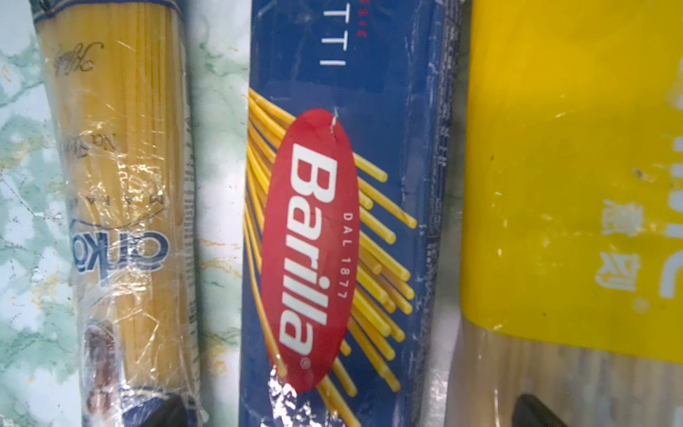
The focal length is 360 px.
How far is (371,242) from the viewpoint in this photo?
0.11 meters

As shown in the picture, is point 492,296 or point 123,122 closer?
point 492,296

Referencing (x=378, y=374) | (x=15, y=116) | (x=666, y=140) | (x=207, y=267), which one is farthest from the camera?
(x=15, y=116)

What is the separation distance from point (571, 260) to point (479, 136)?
0.04 metres

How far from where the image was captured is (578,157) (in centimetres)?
9.6

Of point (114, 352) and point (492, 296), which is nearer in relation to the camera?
point (492, 296)

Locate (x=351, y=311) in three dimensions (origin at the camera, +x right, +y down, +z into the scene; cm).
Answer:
(0.4, 2.9, 11.3)

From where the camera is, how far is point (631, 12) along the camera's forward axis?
9.1 cm

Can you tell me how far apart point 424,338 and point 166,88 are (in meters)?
0.15

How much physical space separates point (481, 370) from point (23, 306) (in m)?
0.28

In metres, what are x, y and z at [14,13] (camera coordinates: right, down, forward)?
(-0.201, -0.115, 0.225)

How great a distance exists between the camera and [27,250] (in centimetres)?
23.3

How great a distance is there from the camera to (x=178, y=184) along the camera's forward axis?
17.0 centimetres

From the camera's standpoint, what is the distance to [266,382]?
0.12 metres

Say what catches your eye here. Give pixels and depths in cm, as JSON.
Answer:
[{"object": "yellow-navy bag", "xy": [123, 176], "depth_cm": 15.9}, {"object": "dark blue Barilla box", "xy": [340, 203], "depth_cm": 11.2}, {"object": "yellow bag", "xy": [613, 148], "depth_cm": 9.3}]

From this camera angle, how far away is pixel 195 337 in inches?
7.07

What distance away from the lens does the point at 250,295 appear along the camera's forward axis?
12.5 centimetres
